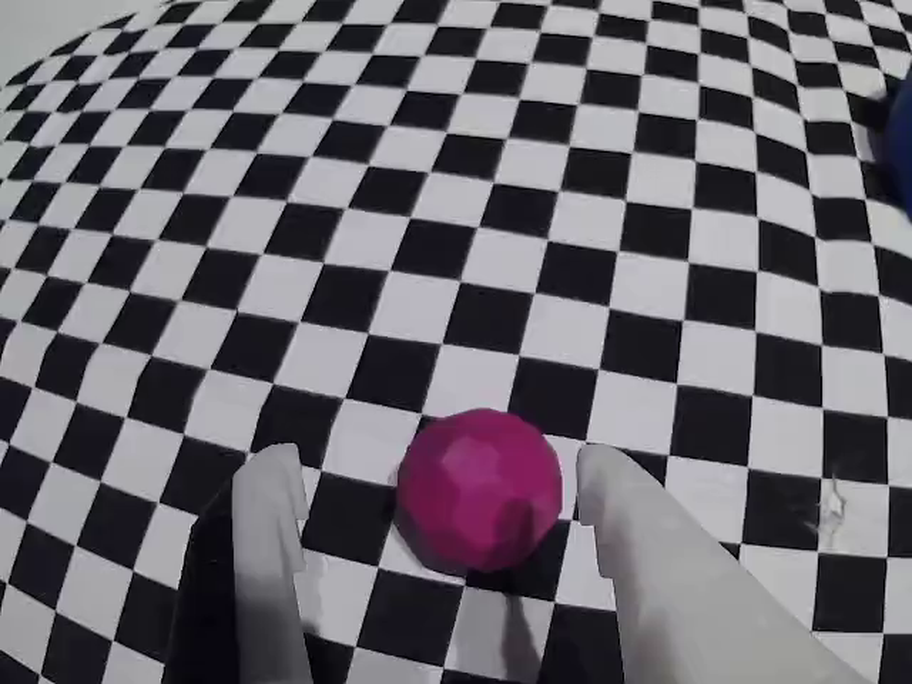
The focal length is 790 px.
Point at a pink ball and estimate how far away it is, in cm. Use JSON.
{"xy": [479, 473], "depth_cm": 14.6}
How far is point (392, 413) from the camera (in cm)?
19.0
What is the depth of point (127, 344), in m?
0.203
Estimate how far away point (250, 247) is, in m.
0.222
